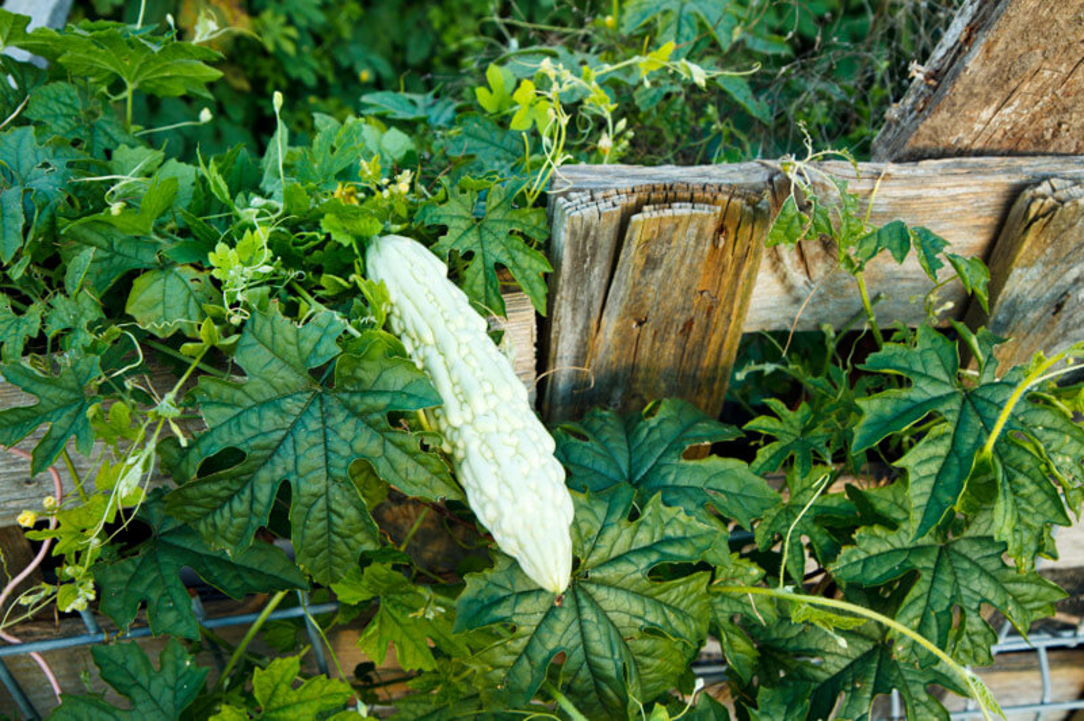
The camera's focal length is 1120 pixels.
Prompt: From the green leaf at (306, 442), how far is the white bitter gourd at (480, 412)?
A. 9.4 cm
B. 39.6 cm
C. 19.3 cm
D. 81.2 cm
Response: A

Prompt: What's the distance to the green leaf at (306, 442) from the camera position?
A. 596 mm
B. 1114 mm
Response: A

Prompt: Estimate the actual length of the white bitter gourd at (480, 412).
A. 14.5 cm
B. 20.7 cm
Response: B

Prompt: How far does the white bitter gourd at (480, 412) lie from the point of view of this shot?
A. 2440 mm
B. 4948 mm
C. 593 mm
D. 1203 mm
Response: C

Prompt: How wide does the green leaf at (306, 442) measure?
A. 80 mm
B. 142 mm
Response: B

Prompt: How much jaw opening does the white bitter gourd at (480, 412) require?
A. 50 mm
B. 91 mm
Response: A

